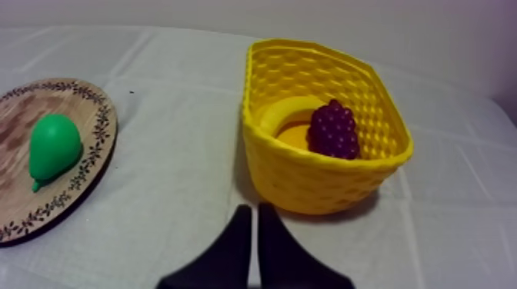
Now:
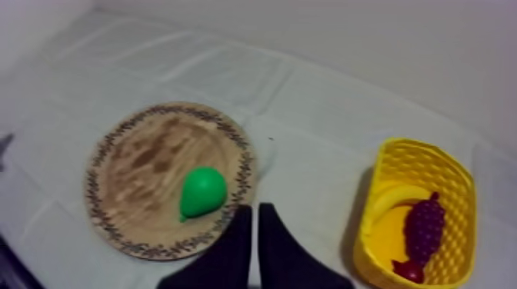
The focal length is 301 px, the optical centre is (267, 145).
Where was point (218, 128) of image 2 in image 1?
[75, 93]
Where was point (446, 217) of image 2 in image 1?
[355, 118]
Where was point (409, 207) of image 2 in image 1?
[307, 125]
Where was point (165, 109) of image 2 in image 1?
[22, 90]
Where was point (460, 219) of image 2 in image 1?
[372, 112]
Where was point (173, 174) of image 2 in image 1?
[27, 147]
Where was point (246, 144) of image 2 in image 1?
[103, 99]
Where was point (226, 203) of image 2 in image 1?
[83, 157]
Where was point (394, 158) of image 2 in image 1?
[270, 70]
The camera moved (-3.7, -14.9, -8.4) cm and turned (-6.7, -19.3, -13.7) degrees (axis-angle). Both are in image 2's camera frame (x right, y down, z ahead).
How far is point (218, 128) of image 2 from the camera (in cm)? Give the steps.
Match in image 1: (75, 93)
Lens distortion: too large to triangulate
Depth ≈ 52.3 cm
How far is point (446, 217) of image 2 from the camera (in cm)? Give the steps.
Match in image 1: (355, 118)
Lens distortion: too large to triangulate
Depth ≈ 41.8 cm
